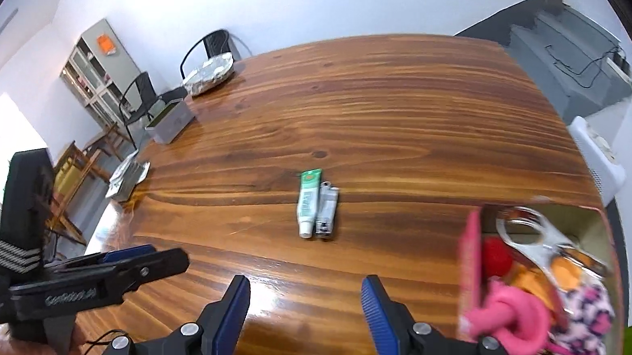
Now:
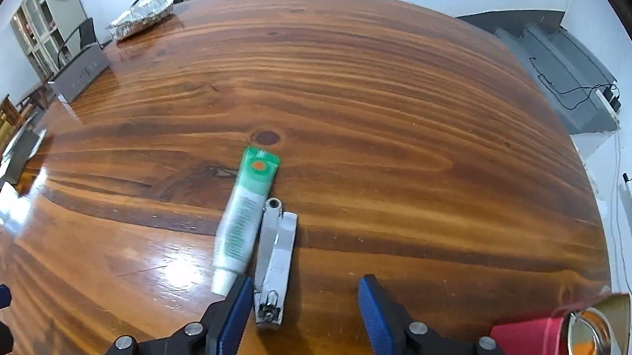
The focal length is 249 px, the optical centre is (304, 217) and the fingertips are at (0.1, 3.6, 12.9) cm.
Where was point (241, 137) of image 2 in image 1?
[306, 155]
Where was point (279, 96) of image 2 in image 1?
[326, 130]
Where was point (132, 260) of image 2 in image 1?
[249, 222]
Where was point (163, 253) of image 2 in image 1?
[268, 215]
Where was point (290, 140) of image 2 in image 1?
[334, 154]
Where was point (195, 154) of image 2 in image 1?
[281, 166]
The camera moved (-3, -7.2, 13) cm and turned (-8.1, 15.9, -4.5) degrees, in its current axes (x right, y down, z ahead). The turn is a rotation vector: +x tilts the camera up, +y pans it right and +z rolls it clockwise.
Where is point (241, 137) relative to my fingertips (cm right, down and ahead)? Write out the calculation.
Match in image 1: (306, 155)
Lens distortion: too large to triangulate
Estimated depth ≈ 18.0 cm
Right of the camera ≈ -4.8 cm
Down from the camera ≈ -6.1 cm
From the fingertips = (right, down, depth) - fingertips = (-4.8, -6.1, 18.0) - (0.1, 3.6, 12.9) = (-4.9, -9.7, 5.1) cm
Between the fingers? no
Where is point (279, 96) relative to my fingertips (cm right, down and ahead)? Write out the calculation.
Match in image 1: (326, 130)
Lens distortion: too large to triangulate
Estimated depth ≈ 20.0 cm
Right of the camera ≈ -2.2 cm
Down from the camera ≈ -10.6 cm
From the fingertips = (right, down, depth) - fingertips = (-2.2, -10.6, 20.0) - (0.1, 3.6, 12.9) = (-2.3, -14.2, 7.1) cm
Between the fingers? no
